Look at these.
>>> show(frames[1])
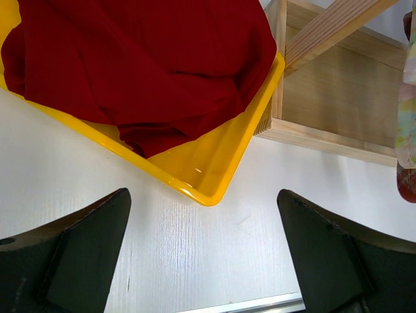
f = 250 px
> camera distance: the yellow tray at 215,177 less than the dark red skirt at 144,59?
no
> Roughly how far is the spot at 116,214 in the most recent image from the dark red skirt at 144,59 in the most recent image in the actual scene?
171mm
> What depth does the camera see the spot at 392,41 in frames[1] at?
475mm
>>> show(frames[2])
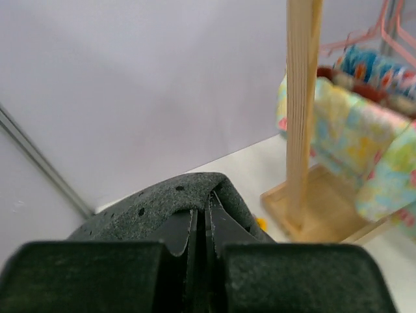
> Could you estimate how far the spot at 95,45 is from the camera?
615mm
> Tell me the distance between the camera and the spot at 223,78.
773mm
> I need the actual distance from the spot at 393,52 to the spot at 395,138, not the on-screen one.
772mm
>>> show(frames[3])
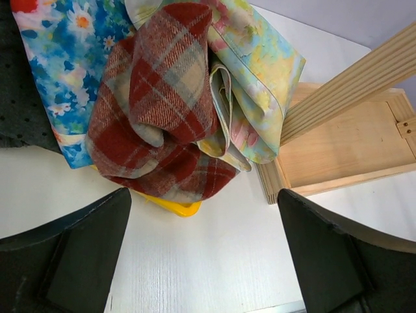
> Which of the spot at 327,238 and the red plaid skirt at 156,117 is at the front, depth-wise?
the spot at 327,238
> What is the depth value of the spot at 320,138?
581mm
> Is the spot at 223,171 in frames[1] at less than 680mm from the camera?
yes
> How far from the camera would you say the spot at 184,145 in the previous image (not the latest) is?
876mm
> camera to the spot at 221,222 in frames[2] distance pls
89mm
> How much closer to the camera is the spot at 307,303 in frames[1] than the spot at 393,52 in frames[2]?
783mm
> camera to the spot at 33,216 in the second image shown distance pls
623mm
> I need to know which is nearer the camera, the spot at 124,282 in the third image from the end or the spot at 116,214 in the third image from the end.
the spot at 116,214 in the third image from the end
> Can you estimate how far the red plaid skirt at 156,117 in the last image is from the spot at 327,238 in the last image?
173mm
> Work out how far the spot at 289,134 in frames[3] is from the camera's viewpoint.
428mm
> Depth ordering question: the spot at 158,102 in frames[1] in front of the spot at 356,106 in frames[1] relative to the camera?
yes
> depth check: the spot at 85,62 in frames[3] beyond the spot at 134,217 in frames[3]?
no
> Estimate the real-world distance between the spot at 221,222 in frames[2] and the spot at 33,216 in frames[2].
704mm
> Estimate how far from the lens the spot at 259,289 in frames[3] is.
397mm
